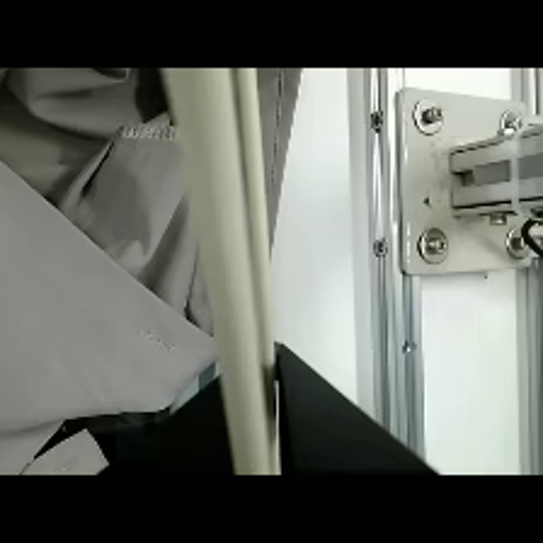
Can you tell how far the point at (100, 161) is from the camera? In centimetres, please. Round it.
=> About 25 cm.
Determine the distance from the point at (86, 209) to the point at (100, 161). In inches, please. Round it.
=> About 1 in.
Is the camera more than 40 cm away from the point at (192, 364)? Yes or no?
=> No.
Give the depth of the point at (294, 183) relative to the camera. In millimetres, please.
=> About 299 mm.
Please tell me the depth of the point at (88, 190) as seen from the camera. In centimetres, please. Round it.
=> About 25 cm.
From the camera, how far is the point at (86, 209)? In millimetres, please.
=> About 251 mm.
